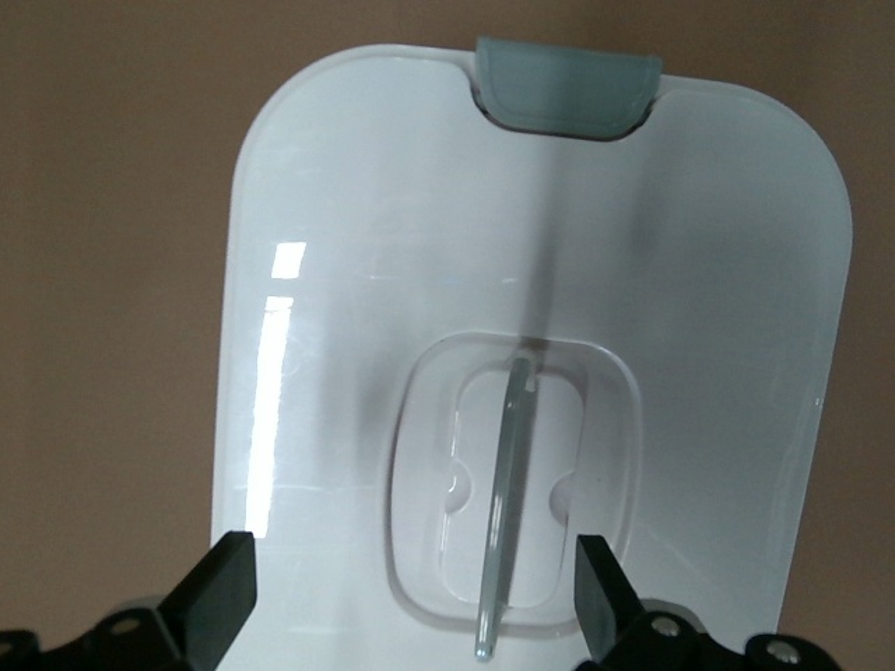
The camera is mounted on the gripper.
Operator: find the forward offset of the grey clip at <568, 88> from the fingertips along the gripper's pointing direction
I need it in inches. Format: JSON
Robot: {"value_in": 2.1}
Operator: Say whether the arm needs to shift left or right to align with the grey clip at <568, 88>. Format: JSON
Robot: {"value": "right"}
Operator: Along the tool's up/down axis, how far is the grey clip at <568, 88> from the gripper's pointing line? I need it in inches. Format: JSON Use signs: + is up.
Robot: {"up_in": 6.1}
